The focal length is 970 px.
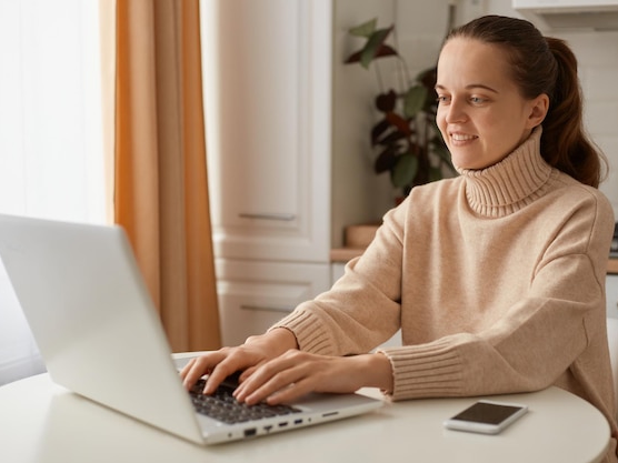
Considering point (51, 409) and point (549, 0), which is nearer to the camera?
point (51, 409)

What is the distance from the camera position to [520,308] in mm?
1360

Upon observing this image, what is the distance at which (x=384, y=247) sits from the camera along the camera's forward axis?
1694 mm

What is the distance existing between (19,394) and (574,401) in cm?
73

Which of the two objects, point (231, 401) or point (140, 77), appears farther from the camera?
point (140, 77)

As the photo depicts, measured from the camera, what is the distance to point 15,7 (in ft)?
7.46

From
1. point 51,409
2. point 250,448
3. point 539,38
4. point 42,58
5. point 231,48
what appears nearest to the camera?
point 250,448

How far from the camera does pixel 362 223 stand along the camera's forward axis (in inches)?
120

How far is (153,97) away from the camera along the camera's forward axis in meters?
2.59

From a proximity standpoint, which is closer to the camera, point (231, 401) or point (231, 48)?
point (231, 401)

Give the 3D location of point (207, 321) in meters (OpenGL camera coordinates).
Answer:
(-0.30, -0.26, -2.83)

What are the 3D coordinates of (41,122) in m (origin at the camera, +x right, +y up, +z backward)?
(-0.66, 0.27, -2.38)

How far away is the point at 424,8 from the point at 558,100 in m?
1.54

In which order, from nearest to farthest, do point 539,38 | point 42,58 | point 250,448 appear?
point 250,448 → point 539,38 → point 42,58

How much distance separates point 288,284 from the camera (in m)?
2.83

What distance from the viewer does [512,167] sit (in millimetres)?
1562

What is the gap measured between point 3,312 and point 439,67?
1.26 metres

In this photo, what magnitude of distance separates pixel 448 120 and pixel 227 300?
1.49 meters

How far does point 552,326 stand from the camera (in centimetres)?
136

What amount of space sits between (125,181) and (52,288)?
1.50 metres

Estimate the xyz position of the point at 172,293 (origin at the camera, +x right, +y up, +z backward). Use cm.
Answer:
(-38, -17, -270)

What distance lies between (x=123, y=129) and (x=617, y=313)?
136 centimetres

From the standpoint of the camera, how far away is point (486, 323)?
156 centimetres
